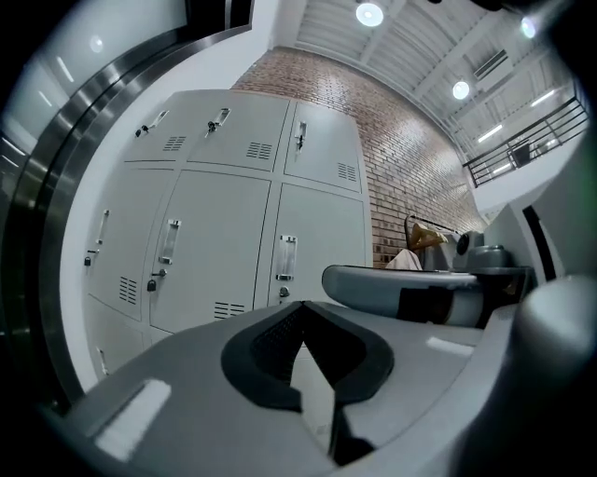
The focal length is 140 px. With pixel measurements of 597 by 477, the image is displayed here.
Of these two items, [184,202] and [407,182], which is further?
[407,182]

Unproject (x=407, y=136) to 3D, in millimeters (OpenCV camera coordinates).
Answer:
(1576, -1476, 1498)

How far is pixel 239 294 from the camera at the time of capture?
285 millimetres

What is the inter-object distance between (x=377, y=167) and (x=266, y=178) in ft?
3.868

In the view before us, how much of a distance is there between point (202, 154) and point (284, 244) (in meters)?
0.358

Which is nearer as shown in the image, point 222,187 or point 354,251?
point 222,187

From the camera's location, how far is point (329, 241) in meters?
0.368

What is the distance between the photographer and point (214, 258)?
0.943ft

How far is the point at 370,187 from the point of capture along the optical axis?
1.017 meters

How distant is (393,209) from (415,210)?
1.195 feet

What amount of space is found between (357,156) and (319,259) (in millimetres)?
420

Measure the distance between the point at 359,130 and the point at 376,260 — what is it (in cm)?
127.6

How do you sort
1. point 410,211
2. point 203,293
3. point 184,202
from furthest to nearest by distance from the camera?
point 410,211 → point 184,202 → point 203,293

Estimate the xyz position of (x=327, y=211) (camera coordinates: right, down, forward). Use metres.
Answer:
(0.079, -0.070, 0.386)

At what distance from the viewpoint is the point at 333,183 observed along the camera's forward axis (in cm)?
41.3

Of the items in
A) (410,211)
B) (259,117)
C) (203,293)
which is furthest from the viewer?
(410,211)

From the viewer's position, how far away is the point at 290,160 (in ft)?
1.289

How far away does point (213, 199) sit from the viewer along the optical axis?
0.313m

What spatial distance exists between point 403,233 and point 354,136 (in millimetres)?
909

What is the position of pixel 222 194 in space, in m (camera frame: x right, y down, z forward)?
(-0.195, -0.108, 0.322)

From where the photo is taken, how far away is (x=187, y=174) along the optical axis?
1.001 ft

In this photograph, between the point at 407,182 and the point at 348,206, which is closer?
the point at 348,206

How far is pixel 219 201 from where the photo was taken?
31.6cm
